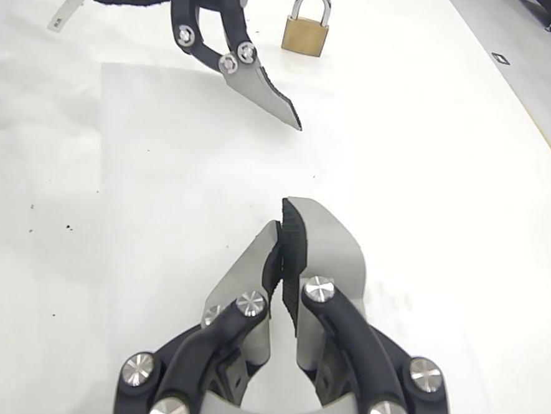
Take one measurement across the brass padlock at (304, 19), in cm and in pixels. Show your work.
Physical span ≈ 4.0 cm
Opposite edges: (289, 16), (327, 24)
Span in pixels = √((327 - 289)² + (24 - 16)²) = 39 px
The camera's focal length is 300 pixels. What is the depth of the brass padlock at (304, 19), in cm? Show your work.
Distance from the camera = focal length × physical span / span in pixels = 300 × 4.0 / 39 = 30.8 cm
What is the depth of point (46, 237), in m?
0.18
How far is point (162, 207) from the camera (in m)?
0.21
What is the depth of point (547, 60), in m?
2.18
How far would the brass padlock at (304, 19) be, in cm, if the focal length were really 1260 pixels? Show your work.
Distance from the camera = focal length × physical span / span in pixels = 1260 × 4.0 / 39 = 129.2 cm
